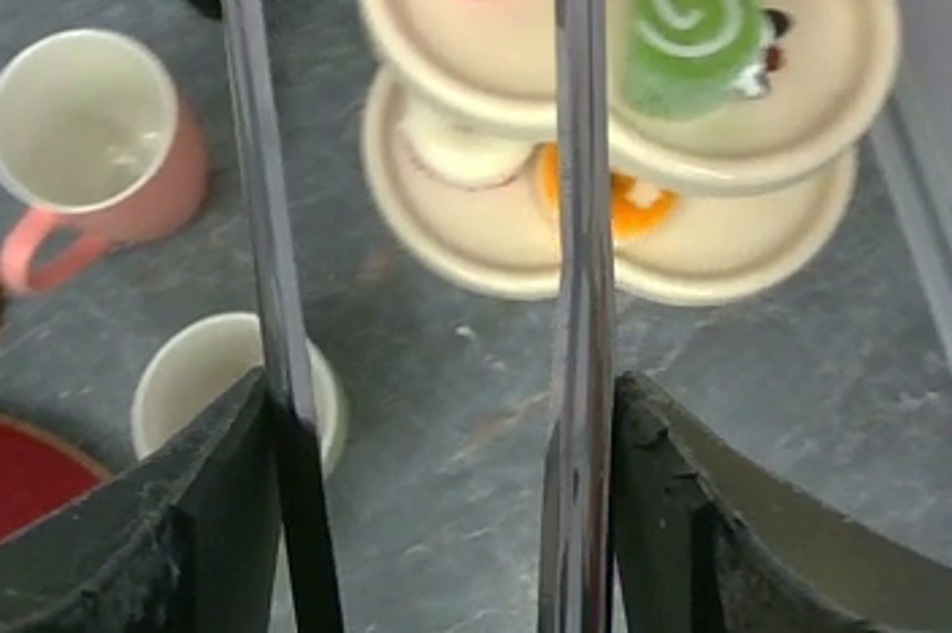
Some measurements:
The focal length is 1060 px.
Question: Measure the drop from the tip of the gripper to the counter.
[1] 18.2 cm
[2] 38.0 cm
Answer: [2]

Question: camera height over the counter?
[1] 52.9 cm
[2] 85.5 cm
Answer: [1]

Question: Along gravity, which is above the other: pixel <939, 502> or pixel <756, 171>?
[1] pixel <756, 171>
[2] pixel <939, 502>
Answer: [1]

